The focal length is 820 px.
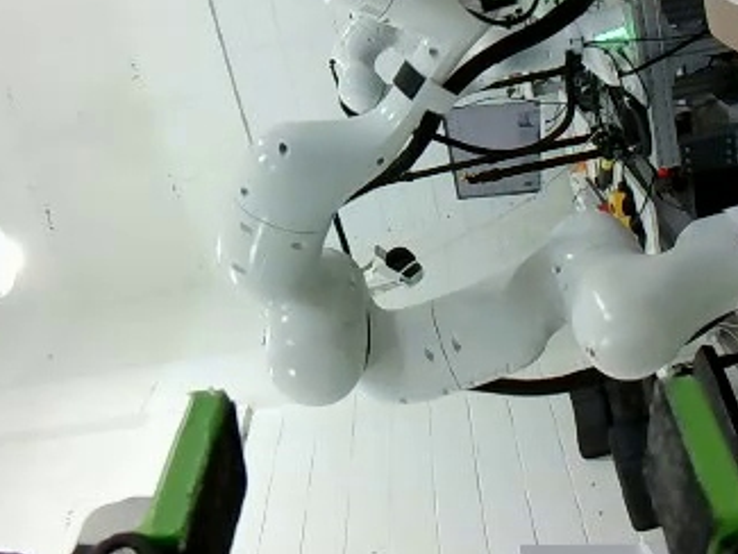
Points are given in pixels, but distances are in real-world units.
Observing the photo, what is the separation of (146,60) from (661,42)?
3317 millimetres

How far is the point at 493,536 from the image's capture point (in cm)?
311.1

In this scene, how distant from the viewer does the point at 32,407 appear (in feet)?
13.98

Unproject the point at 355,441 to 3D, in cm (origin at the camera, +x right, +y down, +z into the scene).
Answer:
(-6.5, 75.2, 371.6)

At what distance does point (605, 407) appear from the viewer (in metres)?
3.21

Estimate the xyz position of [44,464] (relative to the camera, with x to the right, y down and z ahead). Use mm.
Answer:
(-1614, 955, 3837)

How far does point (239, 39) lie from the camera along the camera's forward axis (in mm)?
4370

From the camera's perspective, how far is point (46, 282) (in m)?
5.01

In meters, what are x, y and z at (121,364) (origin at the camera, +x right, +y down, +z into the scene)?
(-1.399, 0.510, 4.523)

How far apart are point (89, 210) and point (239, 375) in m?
1.46

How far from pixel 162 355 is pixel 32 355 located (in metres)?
0.90

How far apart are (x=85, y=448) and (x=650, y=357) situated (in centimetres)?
362.0

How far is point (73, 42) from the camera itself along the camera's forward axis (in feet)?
14.22

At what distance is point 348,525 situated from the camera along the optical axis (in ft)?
10.78

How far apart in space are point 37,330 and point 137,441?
5.000ft

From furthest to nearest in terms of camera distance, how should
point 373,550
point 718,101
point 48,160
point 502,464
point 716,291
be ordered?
1. point 48,160
2. point 502,464
3. point 373,550
4. point 718,101
5. point 716,291

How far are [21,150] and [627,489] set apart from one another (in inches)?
150.65

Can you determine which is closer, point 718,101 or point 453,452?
point 718,101

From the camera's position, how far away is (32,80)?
4.43 meters

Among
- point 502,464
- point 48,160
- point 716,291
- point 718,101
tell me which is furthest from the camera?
point 48,160

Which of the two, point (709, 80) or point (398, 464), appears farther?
point (398, 464)

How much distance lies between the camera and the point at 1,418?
420.0cm

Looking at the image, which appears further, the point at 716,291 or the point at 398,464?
the point at 398,464
